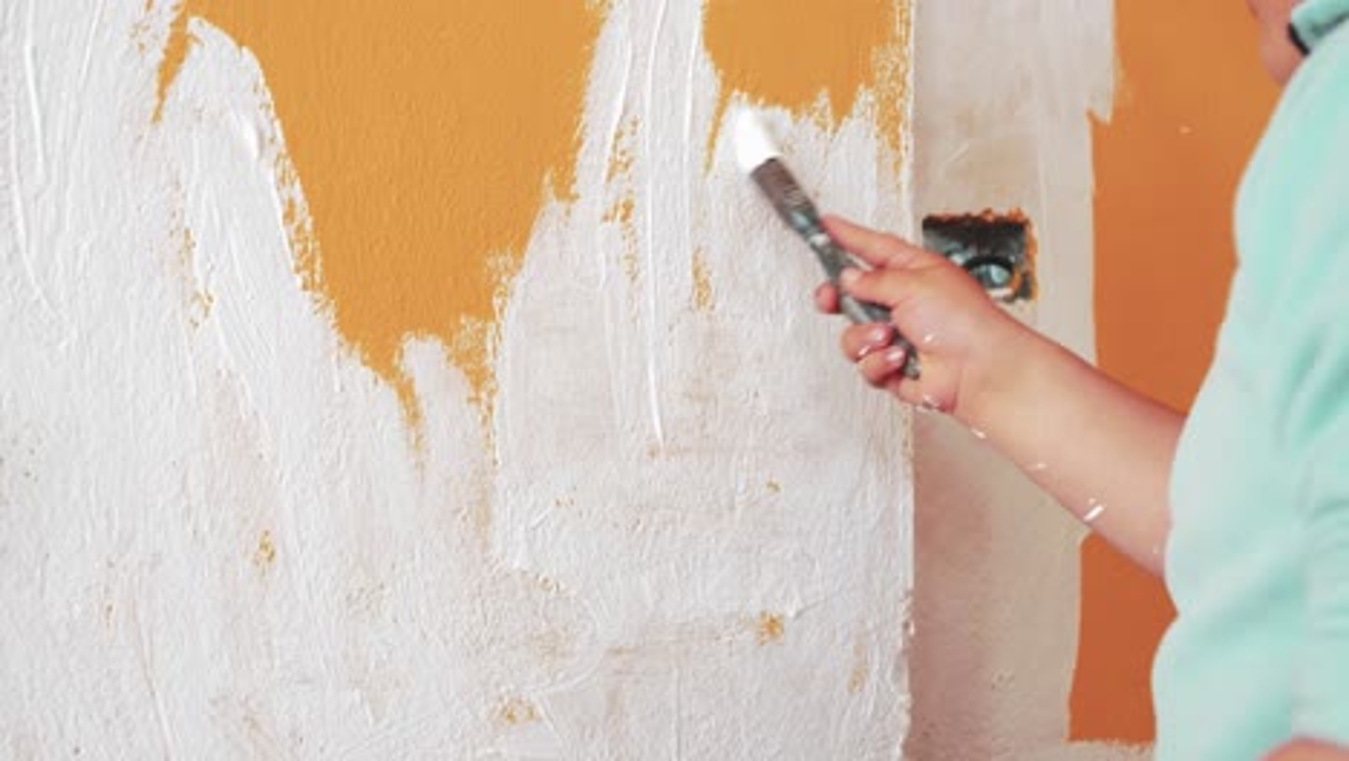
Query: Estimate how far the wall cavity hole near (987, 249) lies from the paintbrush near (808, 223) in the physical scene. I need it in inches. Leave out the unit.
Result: 7.2
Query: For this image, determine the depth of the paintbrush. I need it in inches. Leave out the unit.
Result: 42.7
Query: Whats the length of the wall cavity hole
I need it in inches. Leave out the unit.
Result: 3.0
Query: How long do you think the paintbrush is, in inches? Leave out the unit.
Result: 6.8
